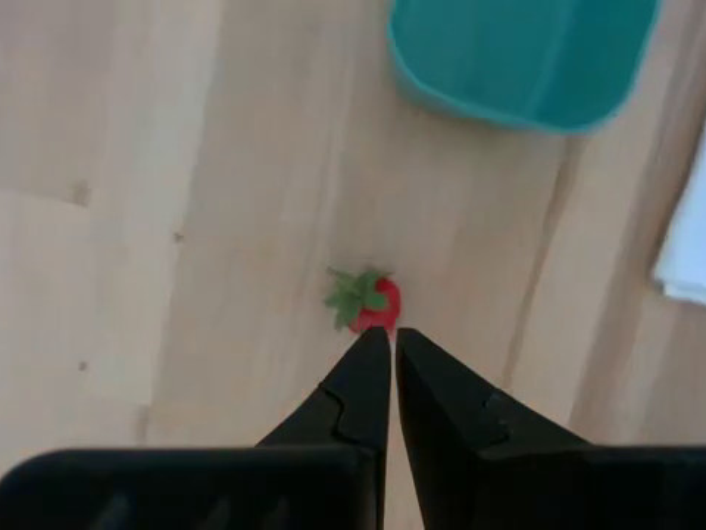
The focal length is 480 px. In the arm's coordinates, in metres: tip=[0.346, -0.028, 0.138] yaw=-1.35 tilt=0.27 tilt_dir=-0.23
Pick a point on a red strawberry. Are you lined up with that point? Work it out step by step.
Red strawberry: at (364, 299)
Where the gripper would land: (342, 280)
Gap right in the image: about 0.009 m
Gap up in the image: about -0.007 m
Image right, in the arm's axes = (cos(yaw), sin(yaw)) = (cos(-1.35), sin(-1.35)) = (0.219, -0.976)
Image up, in the arm's axes = (-sin(yaw), cos(yaw)) = (0.976, 0.219)
Move = gap right * image right + gap up * image up = 0.009 * (0.219, -0.976) + (-0.007) * (0.976, 0.219) = (-0.005, -0.010) m
New position = tip + move = (0.346, -0.028) + (-0.005, -0.010) = (0.341, -0.038) m
Length of the move = sqrt((-0.005)^2 + (-0.010)^2) = 0.011 m
Lined up (within 0.02 m)? 0.011 < 0.02, so yes
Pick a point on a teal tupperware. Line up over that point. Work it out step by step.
Teal tupperware: at (516, 64)
Where the gripper would land: (342, 280)
Gap right in the image: about 0.087 m
Gap up in the image: about 0.108 m
Image right, in the arm's axes = (cos(yaw), sin(yaw)) = (cos(-1.35), sin(-1.35)) = (0.219, -0.976)
Image up, in the arm's axes = (-sin(yaw), cos(yaw)) = (0.976, 0.219)
Move = gap right * image right + gap up * image up = 0.087 * (0.219, -0.976) + 0.108 * (0.976, 0.219) = (0.124, -0.061) m
New position = tip + move = (0.346, -0.028) + (0.124, -0.061) = (0.470, -0.089) m
Length of the move = sqrt(0.124^2 + (-0.061)^2) = 0.138 m
Already lined up (within 0.02 m)? 0.138 >= 0.02, so no
